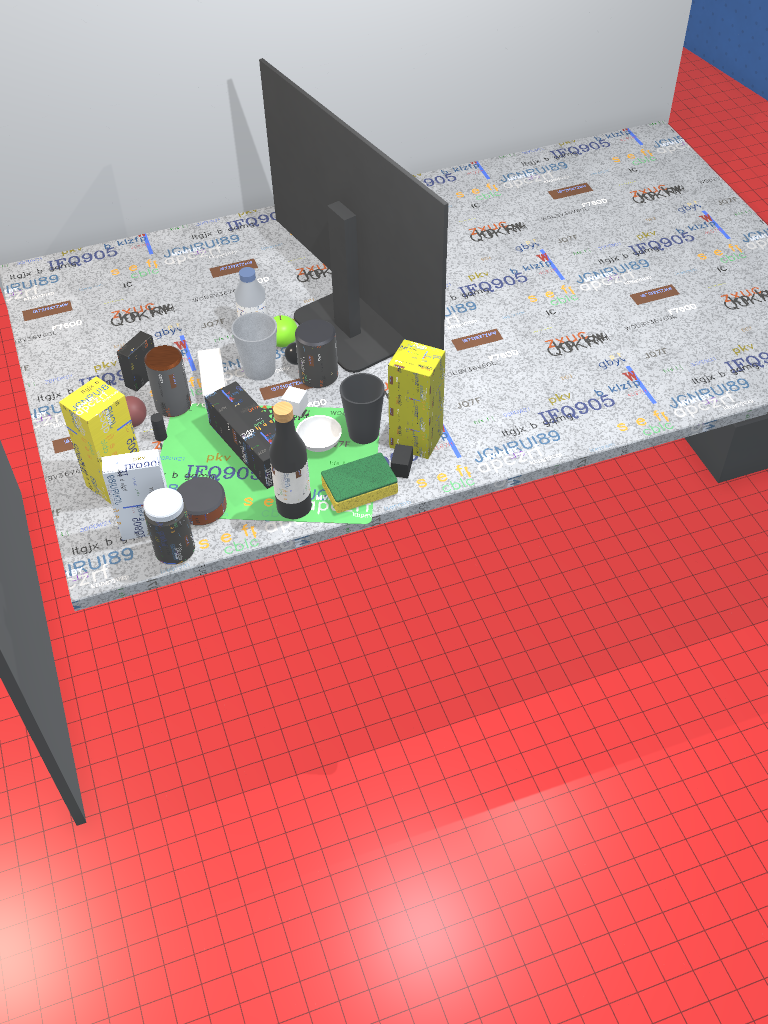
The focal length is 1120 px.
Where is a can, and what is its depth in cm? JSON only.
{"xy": [168, 380], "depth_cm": 198.1}
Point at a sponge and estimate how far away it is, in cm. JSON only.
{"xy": [359, 482], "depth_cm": 189.6}
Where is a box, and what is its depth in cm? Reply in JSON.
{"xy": [132, 488], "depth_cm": 177.8}
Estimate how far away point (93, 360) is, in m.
2.158
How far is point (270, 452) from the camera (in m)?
1.796
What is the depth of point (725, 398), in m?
2.064
